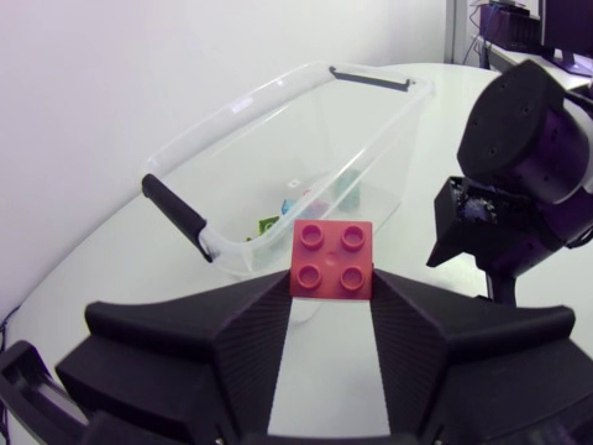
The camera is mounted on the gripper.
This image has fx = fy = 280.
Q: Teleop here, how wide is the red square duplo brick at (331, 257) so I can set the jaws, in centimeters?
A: ~3.0 centimeters.
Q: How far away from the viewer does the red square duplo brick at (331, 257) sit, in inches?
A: ~4.1 inches.
